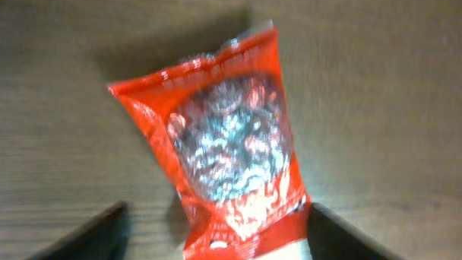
### What's the forward offset of the packet at (x=206, y=106) from the fingertips along the tool axis (cm)?
That'd be 5.2 centimeters.

### am I lined up on the packet at (x=206, y=106) to within 1 centimeter
No

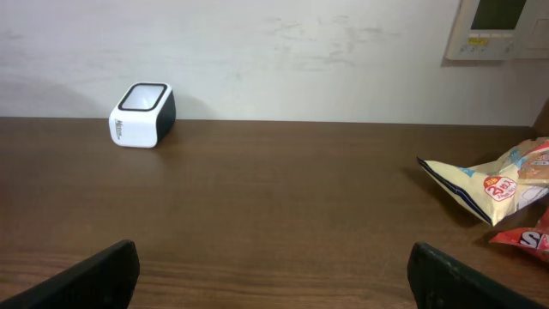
### What's the forward offset of the packet at (x=528, y=239) from the fingertips along the tool axis (cm)?
That'd be 15.9 centimeters.

